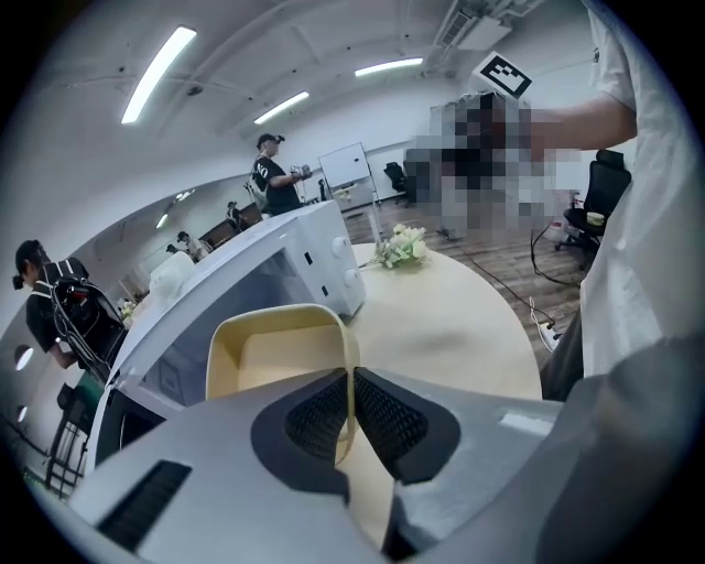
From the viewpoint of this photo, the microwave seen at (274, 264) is 0.316 m away.
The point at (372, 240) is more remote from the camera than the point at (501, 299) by 2.339 m.
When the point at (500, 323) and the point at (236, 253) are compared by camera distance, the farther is the point at (500, 323).
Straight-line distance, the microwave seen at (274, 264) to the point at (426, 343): 0.336 m.
